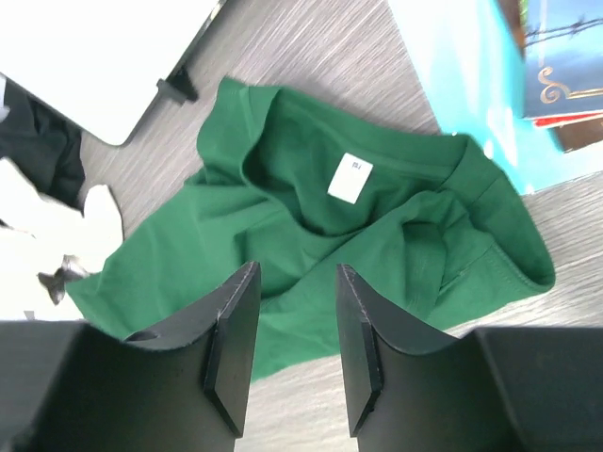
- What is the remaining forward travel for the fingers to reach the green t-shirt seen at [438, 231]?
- approx. 0.078 m
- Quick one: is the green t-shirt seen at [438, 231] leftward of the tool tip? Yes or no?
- no
